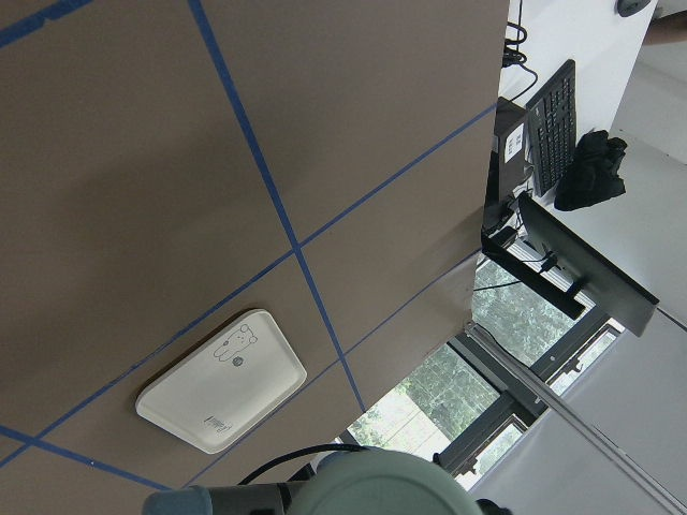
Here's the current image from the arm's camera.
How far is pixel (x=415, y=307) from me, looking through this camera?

1116 mm

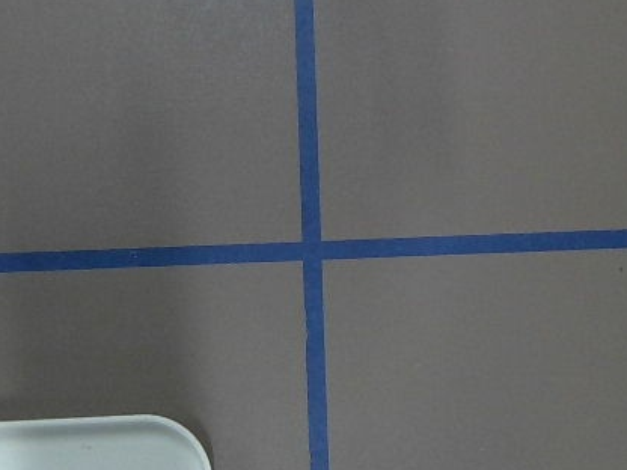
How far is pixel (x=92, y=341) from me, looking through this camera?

358 mm

